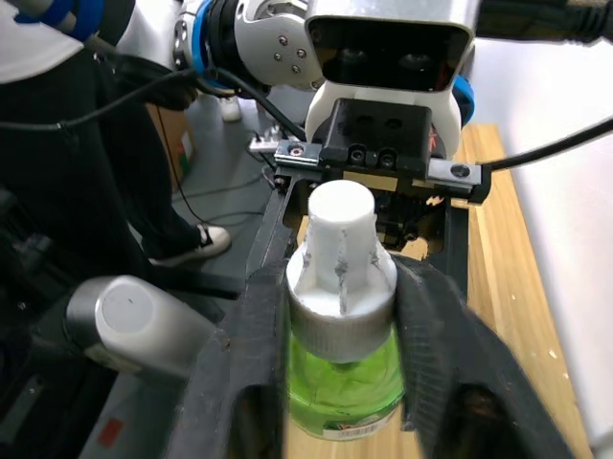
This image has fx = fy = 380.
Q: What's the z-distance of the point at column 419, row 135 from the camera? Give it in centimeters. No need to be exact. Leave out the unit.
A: 13
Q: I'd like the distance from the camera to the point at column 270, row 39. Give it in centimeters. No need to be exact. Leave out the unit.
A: 22
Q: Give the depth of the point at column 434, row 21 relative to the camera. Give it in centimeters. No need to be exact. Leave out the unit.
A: 9
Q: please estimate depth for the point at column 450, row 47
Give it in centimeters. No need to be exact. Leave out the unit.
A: 10
